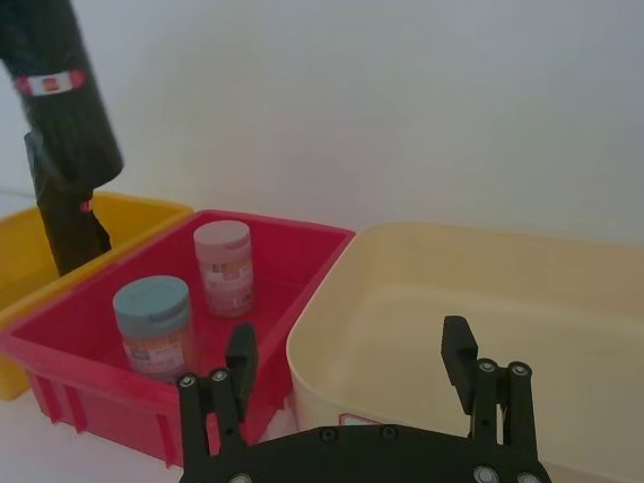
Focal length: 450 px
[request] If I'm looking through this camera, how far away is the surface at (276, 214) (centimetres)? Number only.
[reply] 56.7
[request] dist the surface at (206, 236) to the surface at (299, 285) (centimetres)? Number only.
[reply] 11.5
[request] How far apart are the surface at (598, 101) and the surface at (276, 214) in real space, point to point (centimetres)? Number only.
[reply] 36.7
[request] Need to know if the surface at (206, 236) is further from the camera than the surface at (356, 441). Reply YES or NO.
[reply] YES
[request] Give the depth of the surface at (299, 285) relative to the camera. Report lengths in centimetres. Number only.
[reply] 45.8
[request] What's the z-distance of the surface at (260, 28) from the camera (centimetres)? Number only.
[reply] 47.2
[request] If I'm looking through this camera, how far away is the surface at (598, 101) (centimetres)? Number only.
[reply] 39.4
